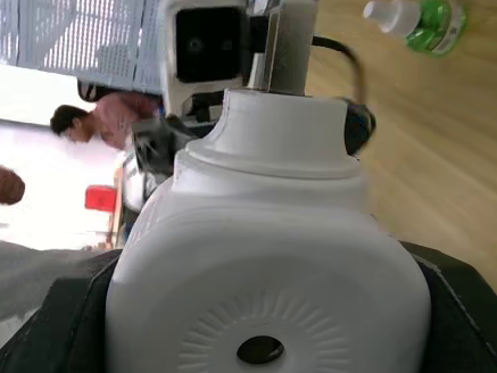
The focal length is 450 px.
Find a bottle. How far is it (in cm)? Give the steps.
Pixel: (430, 23)
Edge pixels: (367, 4), (460, 35)
Size in pixels = sqrt((460 - 367)^2 + (35 - 4)^2) = 98 px
Physical size ≈ 8.4 cm
Depth = focal length * physical size / size in pixels = 450 * 8.4 / 98 = 38.6 cm
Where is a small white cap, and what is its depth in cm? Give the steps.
Pixel: (397, 17)
Edge pixels: (363, 11), (419, 21)
Size in pixels = sqrt((419 - 363)^2 + (21 - 11)^2) = 57 px
Physical size ≈ 4.7 cm
Depth = focal length * physical size / size in pixels = 450 * 4.7 / 57 = 37.1 cm
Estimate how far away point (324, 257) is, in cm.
7.0
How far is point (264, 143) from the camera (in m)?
0.074
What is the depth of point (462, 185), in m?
0.356
